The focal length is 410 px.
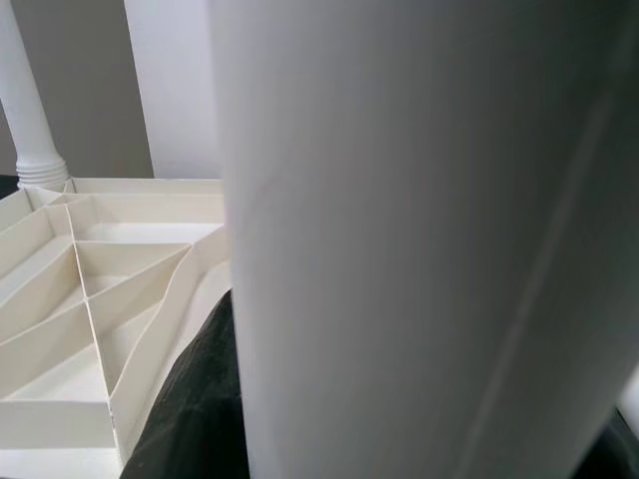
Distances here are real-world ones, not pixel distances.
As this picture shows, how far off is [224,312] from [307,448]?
28 millimetres

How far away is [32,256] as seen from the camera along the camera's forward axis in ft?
1.12

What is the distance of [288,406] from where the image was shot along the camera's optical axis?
2.48 inches

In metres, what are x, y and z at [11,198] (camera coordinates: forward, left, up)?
(0.374, 0.288, 0.035)

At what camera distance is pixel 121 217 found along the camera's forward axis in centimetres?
38.7

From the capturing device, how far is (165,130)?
1.746 ft

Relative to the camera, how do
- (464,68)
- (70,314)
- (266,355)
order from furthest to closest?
1. (70,314)
2. (266,355)
3. (464,68)

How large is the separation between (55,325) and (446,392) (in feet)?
0.81

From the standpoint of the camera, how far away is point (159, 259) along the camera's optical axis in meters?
0.30

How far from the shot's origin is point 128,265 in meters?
0.30

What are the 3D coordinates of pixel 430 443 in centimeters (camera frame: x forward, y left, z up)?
(6.0, -1.7, -3.2)

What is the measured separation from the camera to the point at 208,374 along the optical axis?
6.7cm

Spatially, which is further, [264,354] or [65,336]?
[65,336]

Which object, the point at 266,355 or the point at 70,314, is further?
the point at 70,314

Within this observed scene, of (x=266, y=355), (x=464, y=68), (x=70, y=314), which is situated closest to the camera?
(x=464, y=68)

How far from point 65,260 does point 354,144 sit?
31.2 cm

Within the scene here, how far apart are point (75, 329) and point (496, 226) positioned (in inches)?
10.44

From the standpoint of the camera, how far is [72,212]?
0.36m

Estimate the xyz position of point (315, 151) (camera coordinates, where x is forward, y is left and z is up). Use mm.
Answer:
(48, 1, 10)

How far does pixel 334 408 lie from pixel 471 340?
0.02 m

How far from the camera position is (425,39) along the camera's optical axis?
1.62 inches

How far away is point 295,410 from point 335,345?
0.60 inches

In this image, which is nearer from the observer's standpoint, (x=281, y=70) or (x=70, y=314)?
(x=281, y=70)
